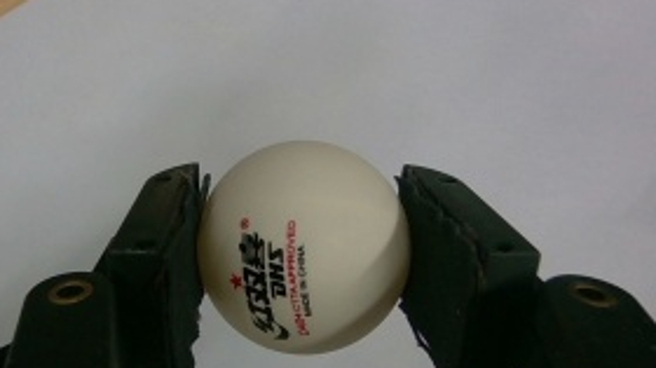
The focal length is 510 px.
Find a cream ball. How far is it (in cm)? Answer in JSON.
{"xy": [308, 249], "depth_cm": 8.1}
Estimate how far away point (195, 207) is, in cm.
9.6
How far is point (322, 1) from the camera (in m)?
0.293
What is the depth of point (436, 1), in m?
0.298
